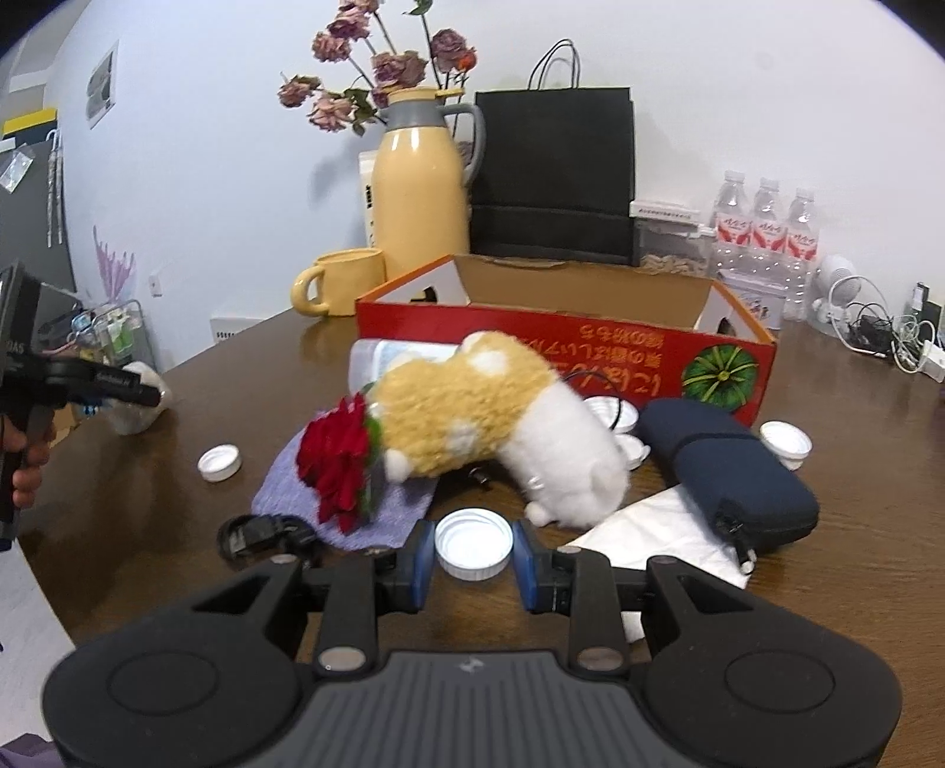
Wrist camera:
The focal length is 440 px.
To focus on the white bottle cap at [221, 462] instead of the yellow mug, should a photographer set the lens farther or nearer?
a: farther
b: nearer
b
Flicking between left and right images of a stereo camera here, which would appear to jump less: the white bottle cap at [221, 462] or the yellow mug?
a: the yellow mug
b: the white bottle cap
a
